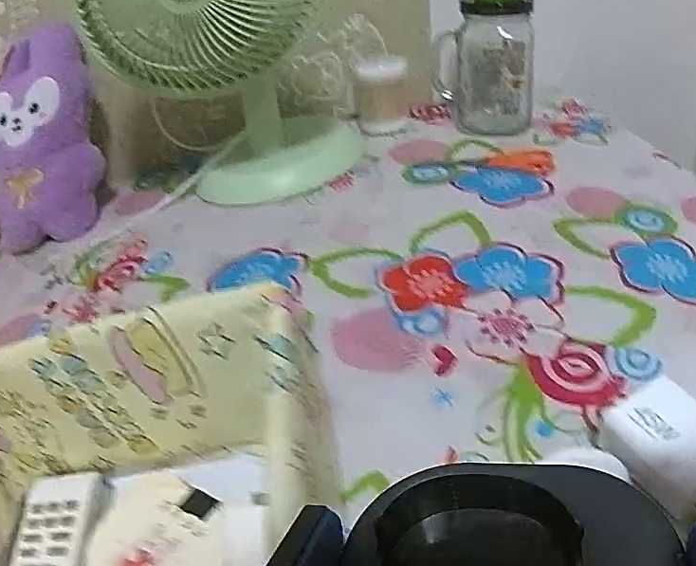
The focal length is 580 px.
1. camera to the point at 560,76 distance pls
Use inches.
Roughly 27.3 in.
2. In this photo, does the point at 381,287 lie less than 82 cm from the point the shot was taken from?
Yes.
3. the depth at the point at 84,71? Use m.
Roughly 0.533 m.
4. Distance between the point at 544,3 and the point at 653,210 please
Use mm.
Roughly 367 mm.
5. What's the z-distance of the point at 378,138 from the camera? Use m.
Roughly 0.600 m.
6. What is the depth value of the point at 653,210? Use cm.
Roughly 41.6 cm.
